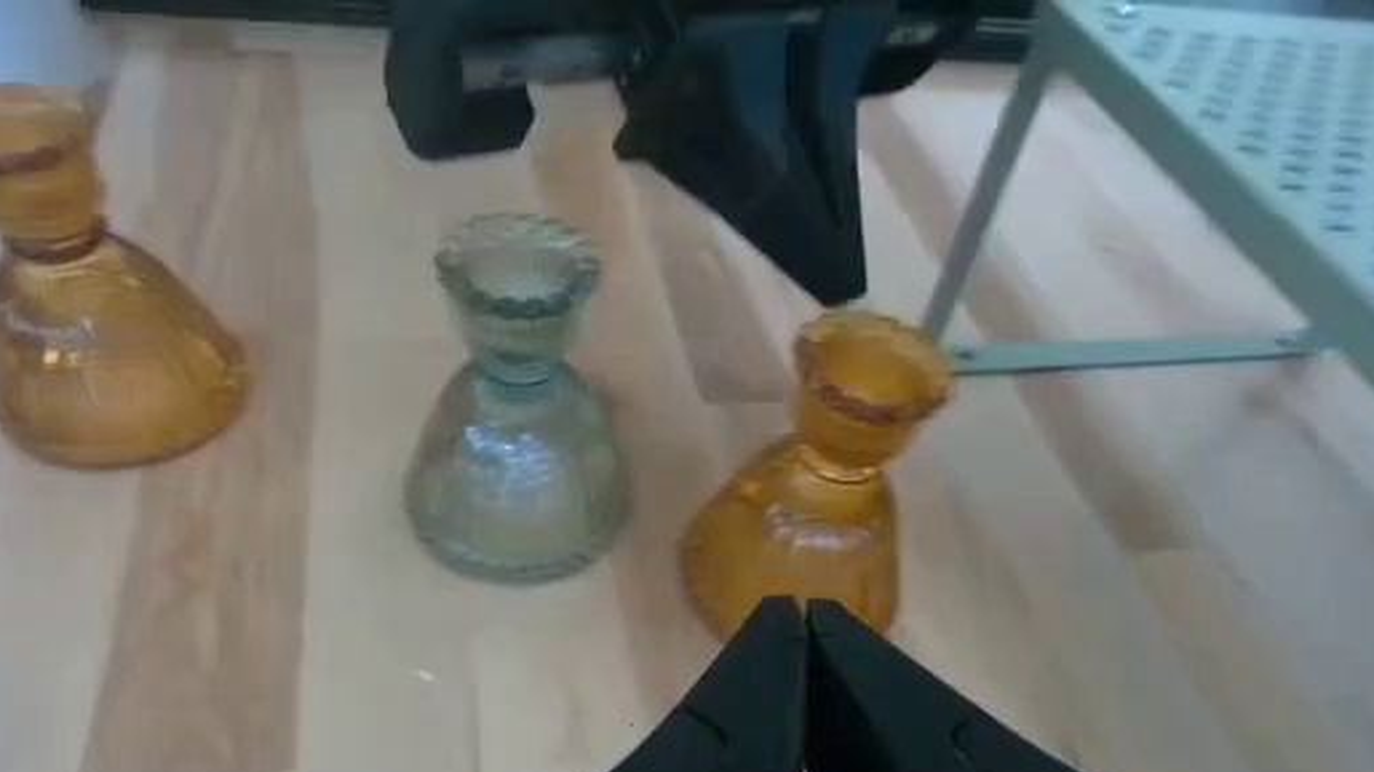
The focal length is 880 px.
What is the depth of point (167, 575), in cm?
23.5
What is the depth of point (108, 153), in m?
0.345
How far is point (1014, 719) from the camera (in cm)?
25.0
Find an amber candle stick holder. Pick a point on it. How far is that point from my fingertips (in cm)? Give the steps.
Where the fingertips would meet: pixel (804, 635), depth ≈ 10.9 cm
Amber candle stick holder: pixel (121, 375), depth ≈ 24.7 cm
Forward = object depth - fingertip depth = 24.7 - 10.9 = 13.8 cm
Right of the fingertips ≈ -18.1 cm
Down from the fingertips ≈ -5.0 cm
Straight-line distance = √(forward² + right² + down²) = √(13.8² + (-18.1)² + (-5.0)²) = 23.3 cm
